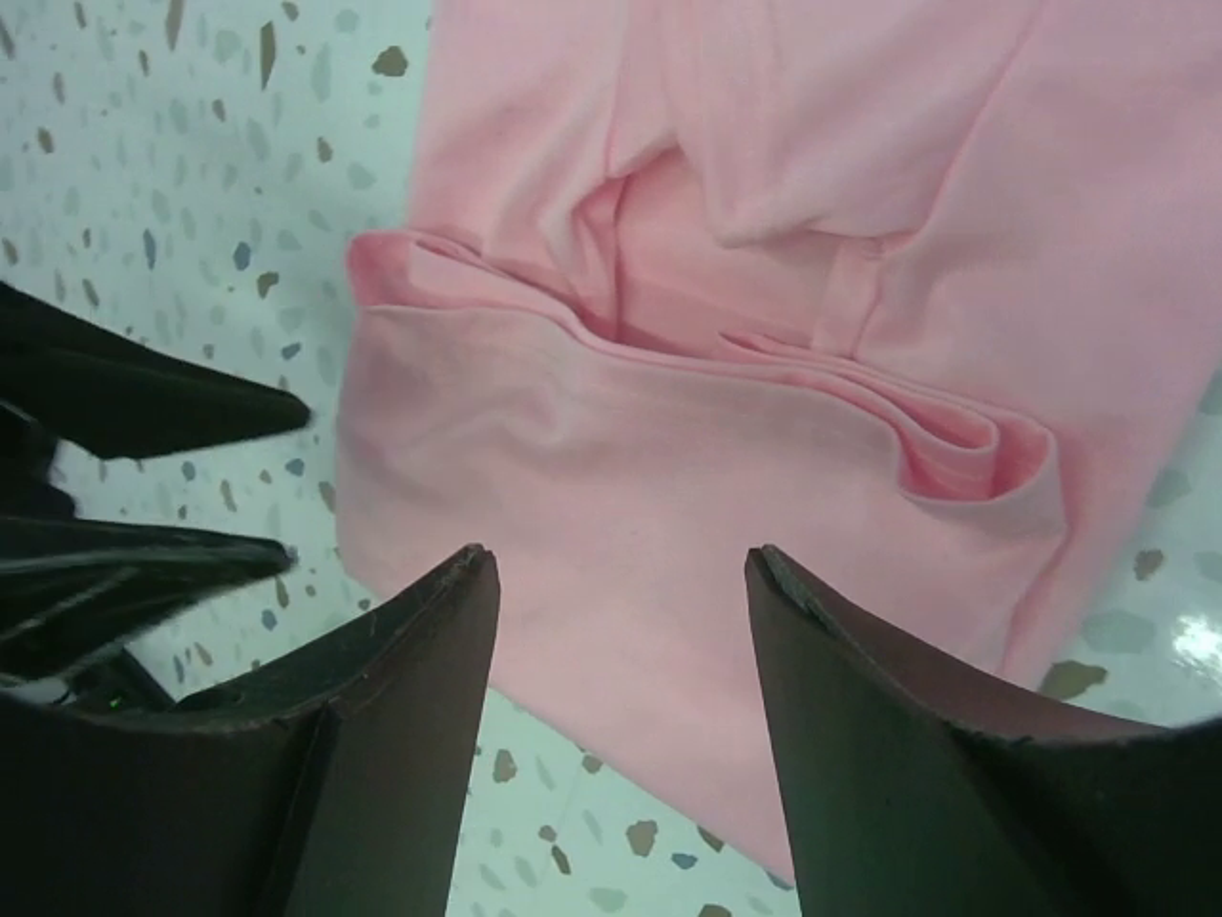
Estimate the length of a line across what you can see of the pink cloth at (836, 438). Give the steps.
Physical span ≈ 28.1 cm
Opposite edges: (340, 438), (1177, 438)
Span in the image = 1177 − 340 = 837 px
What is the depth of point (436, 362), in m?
0.278
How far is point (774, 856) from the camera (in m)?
0.259
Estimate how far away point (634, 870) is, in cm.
30.1
